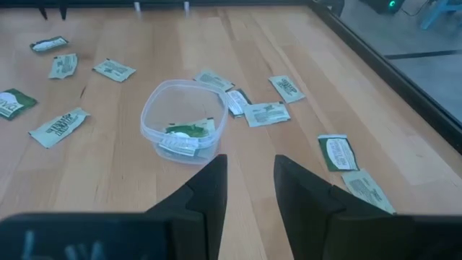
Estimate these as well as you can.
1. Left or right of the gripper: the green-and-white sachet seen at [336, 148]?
Right
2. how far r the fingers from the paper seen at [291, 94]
0.267 m
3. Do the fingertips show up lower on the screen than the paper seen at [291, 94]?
Yes
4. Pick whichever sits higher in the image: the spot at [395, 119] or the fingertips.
The spot at [395, 119]
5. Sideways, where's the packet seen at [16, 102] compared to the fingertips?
0.291 m to the left
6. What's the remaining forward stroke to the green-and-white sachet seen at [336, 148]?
0.166 m
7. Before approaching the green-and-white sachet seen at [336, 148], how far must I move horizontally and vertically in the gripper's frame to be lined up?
0.120 m to the right, 0.068 m down
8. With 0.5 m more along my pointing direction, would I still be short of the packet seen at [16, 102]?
No
